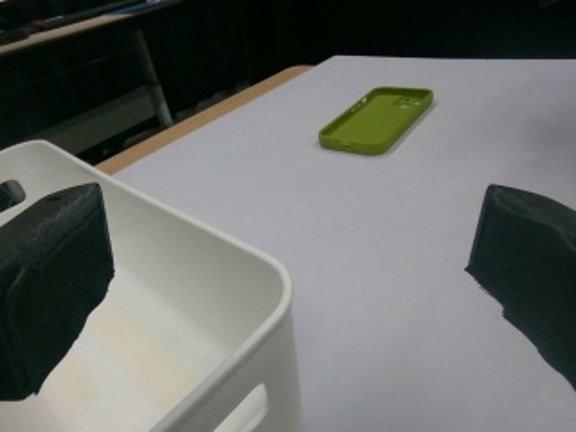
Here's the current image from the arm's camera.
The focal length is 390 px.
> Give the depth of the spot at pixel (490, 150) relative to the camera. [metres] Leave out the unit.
0.368
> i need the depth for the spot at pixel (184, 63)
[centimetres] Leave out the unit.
239.5
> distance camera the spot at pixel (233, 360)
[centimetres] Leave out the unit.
11.1
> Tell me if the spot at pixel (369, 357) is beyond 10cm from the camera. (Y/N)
Y
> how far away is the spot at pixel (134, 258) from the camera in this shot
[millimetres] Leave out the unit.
254
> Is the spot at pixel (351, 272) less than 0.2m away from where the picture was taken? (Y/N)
N
